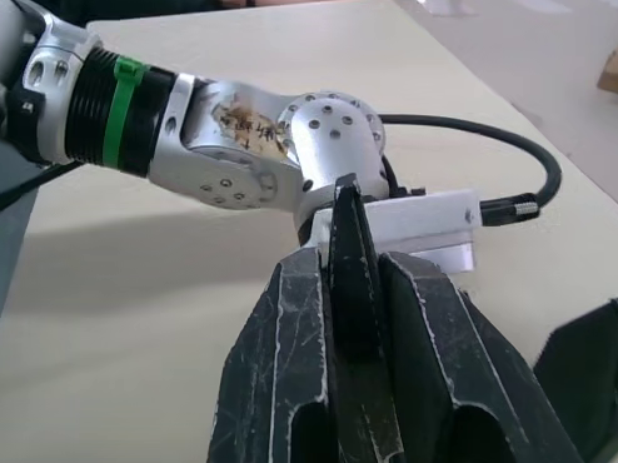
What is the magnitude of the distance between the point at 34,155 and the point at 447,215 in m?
0.205

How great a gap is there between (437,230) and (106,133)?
16.7 centimetres

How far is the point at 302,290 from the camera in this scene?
0.075 metres

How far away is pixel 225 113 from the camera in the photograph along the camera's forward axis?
0.245 m

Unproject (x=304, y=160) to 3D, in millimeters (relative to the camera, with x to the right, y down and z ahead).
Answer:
(-2, -35, 238)

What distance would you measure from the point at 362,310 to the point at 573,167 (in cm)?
35.1

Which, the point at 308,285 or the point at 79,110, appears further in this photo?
the point at 79,110

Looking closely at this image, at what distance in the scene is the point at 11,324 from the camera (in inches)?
10.76

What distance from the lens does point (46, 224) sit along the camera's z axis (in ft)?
1.092

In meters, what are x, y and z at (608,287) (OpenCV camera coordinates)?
(0.174, 0.032, 0.282)

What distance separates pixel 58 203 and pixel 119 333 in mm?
134

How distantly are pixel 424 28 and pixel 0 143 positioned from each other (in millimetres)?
512

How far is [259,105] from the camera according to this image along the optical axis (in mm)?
251

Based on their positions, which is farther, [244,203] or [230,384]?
[244,203]

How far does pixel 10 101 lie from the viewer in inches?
8.75

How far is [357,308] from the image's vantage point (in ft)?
0.275

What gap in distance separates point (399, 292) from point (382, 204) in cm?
6.8

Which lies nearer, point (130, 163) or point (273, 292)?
point (273, 292)

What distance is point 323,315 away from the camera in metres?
0.069

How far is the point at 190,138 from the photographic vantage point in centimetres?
23.9

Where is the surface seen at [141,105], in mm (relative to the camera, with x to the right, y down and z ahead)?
(-80, -60, 234)
